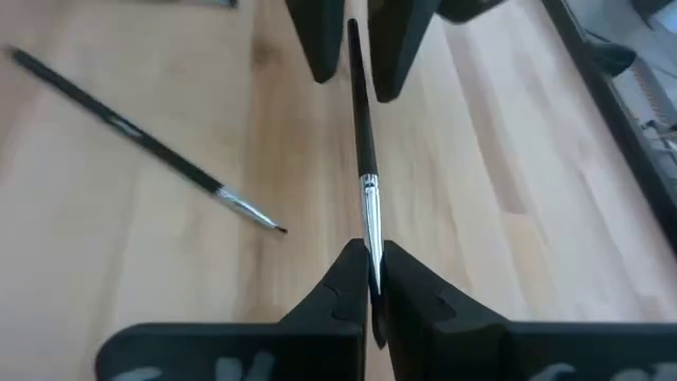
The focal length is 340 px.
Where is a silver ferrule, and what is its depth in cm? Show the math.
Location: (224, 195)
Endpoints: (217, 190), (273, 228)
Apparent size = sqrt((273 - 217)^2 + (228 - 190)^2) = 68 px
Actual size ≈ 3.1 cm
Distance = focal length * actual size / apparent size = 340 * 3.1 / 68 = 15.5 cm
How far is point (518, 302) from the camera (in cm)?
20.6
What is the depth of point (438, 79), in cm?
27.6
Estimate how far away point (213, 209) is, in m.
0.151
